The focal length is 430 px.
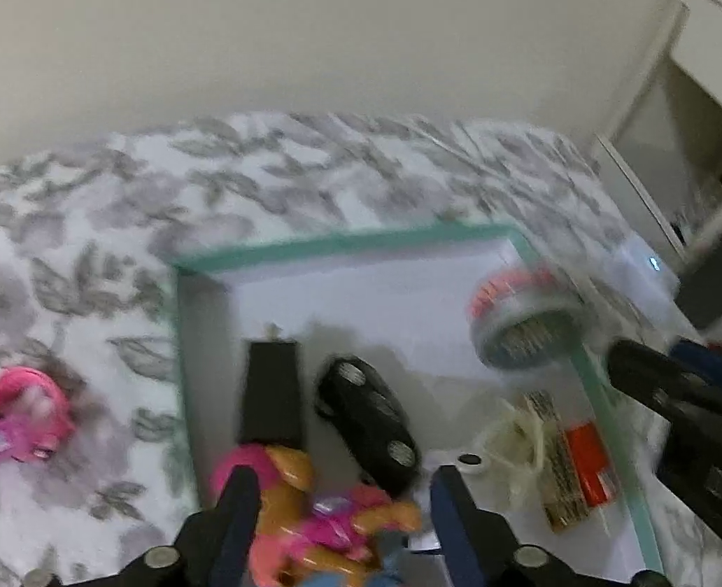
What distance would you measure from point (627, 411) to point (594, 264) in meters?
0.134

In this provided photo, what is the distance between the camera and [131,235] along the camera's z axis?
26.8 cm

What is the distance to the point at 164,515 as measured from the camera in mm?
176

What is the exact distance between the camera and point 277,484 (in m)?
0.150

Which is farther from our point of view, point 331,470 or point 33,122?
point 33,122

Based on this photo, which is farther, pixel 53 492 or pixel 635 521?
pixel 635 521

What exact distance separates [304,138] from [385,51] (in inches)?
4.75

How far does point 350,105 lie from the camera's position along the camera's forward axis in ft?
1.303

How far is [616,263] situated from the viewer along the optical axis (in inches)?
12.53

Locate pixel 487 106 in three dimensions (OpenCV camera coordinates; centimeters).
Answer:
(13.8, -20.9, 42.9)

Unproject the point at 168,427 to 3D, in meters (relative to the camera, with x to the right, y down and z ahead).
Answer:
(-0.102, 0.068, 0.203)

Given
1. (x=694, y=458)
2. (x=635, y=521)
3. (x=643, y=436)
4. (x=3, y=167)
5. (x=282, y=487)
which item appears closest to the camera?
(x=694, y=458)

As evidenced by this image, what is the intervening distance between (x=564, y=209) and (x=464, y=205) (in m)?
0.112

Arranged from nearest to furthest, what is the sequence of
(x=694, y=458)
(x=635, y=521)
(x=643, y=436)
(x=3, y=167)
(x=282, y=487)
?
(x=694, y=458)
(x=282, y=487)
(x=635, y=521)
(x=643, y=436)
(x=3, y=167)

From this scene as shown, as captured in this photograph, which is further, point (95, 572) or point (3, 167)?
point (3, 167)

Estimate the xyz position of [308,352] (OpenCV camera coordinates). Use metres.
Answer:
(-0.030, 0.033, 0.239)

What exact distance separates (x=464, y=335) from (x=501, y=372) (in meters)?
0.033

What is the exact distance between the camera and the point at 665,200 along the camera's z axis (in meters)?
0.596

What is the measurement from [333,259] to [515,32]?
1.061 feet

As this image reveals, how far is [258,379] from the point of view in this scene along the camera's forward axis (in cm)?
18.5

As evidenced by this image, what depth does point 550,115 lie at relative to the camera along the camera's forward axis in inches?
17.88

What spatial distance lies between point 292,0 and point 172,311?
287 mm

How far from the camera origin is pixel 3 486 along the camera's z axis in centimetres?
16.2
